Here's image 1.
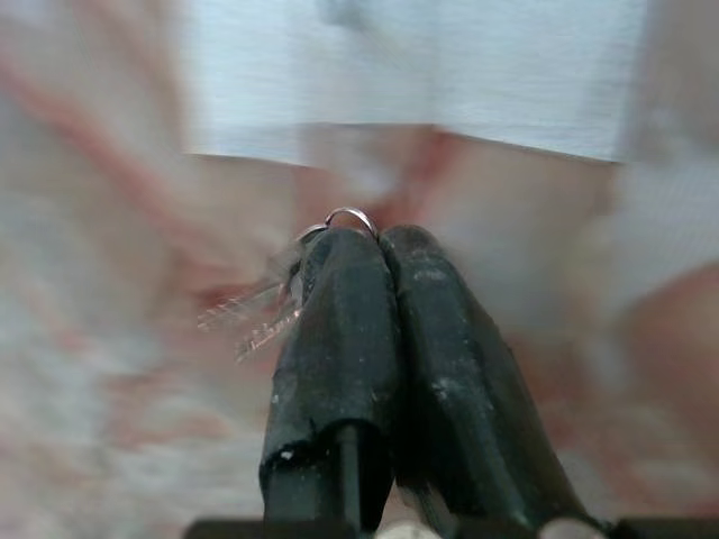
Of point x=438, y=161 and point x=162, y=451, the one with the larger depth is point x=162, y=451.
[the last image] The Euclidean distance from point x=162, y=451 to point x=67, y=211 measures 147 millimetres.
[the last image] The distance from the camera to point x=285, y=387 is 60 millimetres.
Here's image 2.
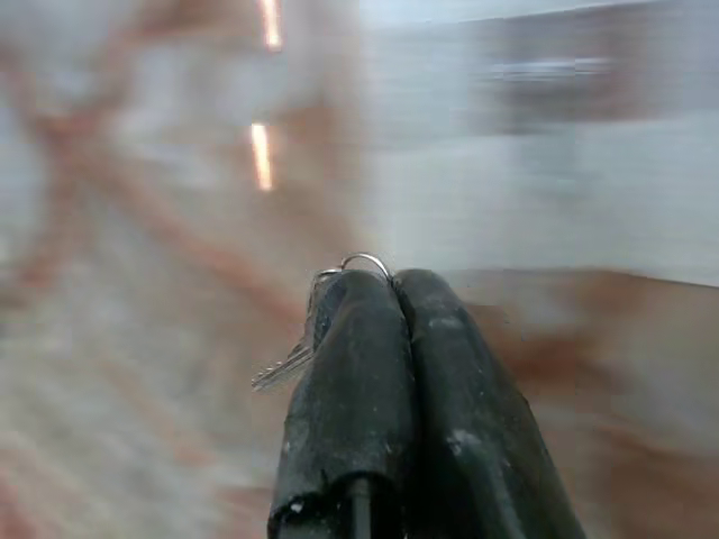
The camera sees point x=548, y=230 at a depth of 105 millimetres.
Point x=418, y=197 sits 114 millimetres from the camera.
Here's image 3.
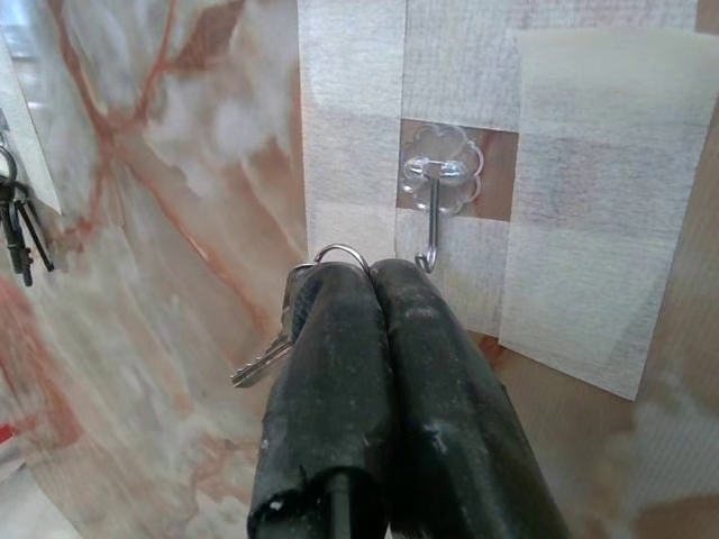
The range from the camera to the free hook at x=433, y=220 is 116 millimetres.
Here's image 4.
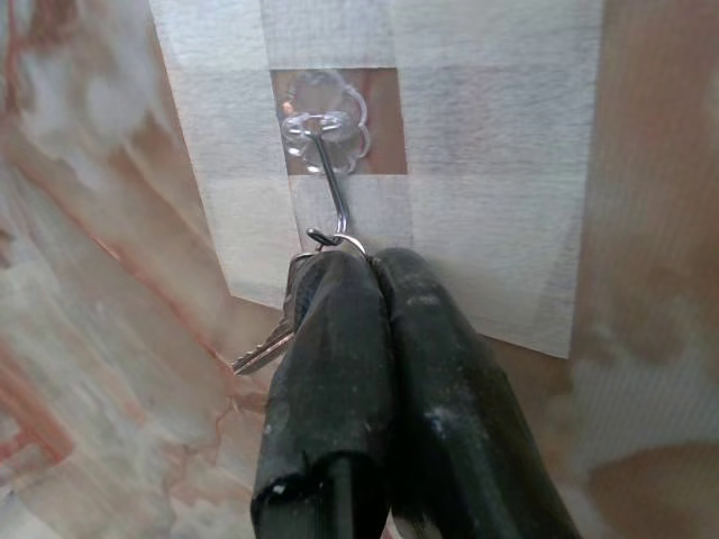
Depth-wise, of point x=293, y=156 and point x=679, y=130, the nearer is point x=679, y=130.
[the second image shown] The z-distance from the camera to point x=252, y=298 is 155 millimetres.
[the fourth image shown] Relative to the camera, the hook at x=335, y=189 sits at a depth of 104 millimetres.
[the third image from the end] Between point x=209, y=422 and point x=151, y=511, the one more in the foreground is point x=209, y=422.
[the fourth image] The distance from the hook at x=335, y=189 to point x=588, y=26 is 57 millimetres.
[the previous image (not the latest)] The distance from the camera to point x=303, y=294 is 96 millimetres.
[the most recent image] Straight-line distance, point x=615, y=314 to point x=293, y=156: 76 millimetres.
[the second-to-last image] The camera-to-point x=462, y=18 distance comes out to 94 millimetres.
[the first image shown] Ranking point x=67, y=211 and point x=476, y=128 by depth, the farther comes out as point x=67, y=211.
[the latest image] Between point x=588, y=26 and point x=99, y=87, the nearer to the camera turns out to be point x=588, y=26.
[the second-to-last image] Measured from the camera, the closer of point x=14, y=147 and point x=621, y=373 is point x=621, y=373.
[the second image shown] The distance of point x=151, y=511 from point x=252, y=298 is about 216 millimetres.
